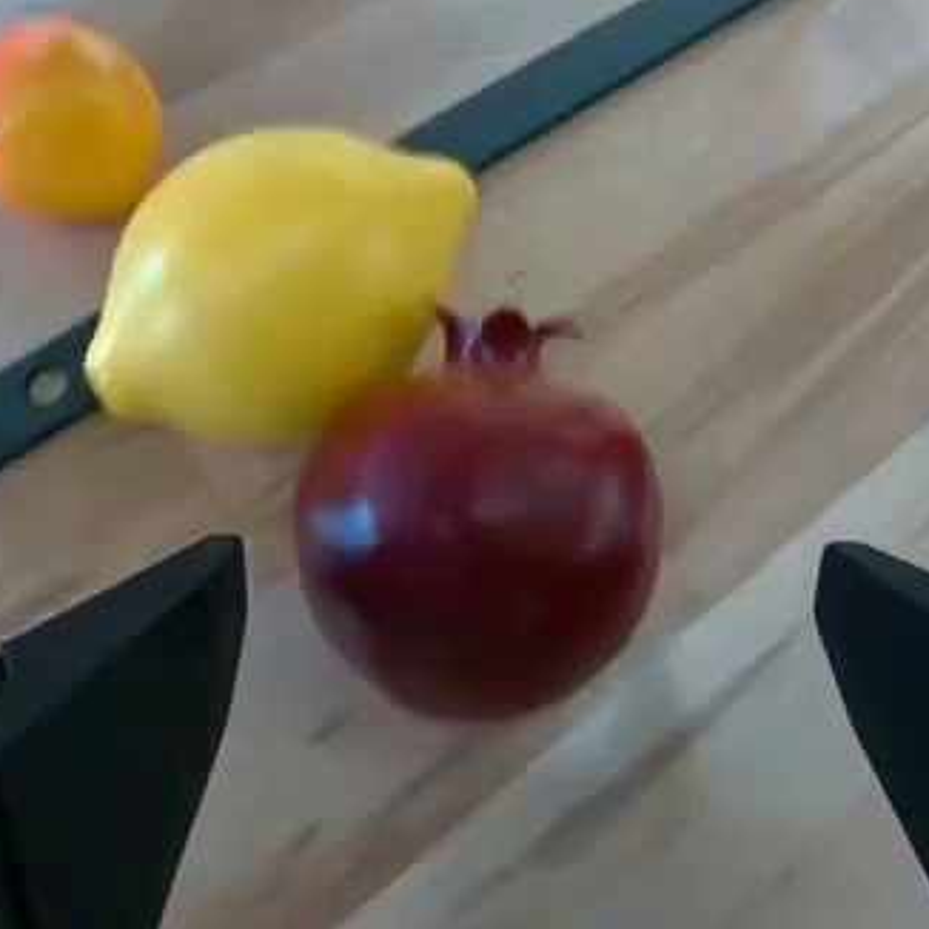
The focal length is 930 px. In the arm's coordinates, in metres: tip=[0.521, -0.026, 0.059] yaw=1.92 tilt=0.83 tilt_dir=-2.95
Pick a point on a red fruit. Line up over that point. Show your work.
Red fruit: at (480, 534)
Where the gripper would land: (528, 587)
Error right in the image ≈ -0.006 m
Error up in the image ≈ 0.006 m
Image right, in the arm's axes = (cos(yaw), sin(yaw)) = (cos(1.92), sin(1.92)) = (-0.342, 0.940)
Image up, in the arm's axes = (-sin(yaw), cos(yaw)) = (-0.940, -0.342)
Move = error right × image right + error up × image up = -0.006 × (-0.342, 0.940) + 0.006 × (-0.940, -0.342) = (-0.004, -0.008) m
Goal = tip + move = (0.521, -0.026) + (-0.004, -0.008) = (0.517, -0.034) m
Length of the move = √((-0.004)² + (-0.008)²) = 0.009 m
Lined up already (within 0.02 m)? 0.009 < 0.02, so yes
